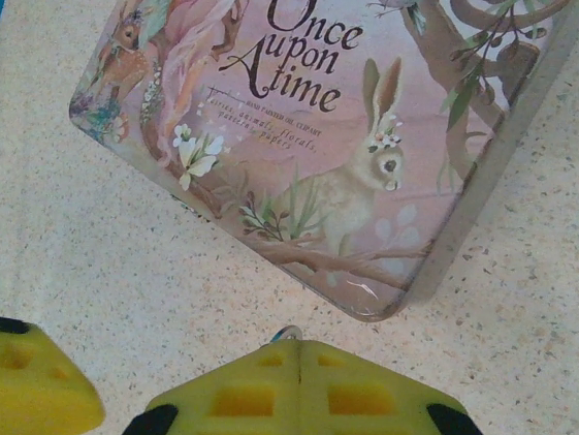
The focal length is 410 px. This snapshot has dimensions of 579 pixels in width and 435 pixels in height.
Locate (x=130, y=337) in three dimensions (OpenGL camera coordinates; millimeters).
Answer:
(-129, -97, -329)

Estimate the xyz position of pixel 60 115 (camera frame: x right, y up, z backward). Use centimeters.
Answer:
(-24.4, 10.9, -42.7)

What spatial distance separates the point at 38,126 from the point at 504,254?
0.471m

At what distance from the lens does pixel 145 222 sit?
340 millimetres

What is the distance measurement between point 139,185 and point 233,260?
4.83 inches

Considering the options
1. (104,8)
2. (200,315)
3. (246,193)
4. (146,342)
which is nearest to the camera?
(246,193)

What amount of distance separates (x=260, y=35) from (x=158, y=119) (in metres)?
0.073

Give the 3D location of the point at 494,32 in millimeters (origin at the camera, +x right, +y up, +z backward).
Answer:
(74, 66, -142)

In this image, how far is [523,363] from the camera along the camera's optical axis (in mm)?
196

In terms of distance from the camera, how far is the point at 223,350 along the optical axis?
11.13 inches

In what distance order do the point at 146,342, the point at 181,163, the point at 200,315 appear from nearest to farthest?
1. the point at 181,163
2. the point at 200,315
3. the point at 146,342

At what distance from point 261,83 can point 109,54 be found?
0.122 metres

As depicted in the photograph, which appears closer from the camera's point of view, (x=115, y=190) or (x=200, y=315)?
(x=200, y=315)

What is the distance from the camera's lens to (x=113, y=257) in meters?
0.353

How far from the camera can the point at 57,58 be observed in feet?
1.468

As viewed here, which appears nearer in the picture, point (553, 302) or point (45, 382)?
point (45, 382)

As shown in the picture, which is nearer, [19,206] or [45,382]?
[45,382]

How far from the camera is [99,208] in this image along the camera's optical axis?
1.219 ft

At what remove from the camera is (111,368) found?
334mm

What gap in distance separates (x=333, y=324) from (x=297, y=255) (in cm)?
9.5

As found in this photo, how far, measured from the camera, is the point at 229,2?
20.9cm

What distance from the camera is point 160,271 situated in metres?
0.323

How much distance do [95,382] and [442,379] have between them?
0.282m
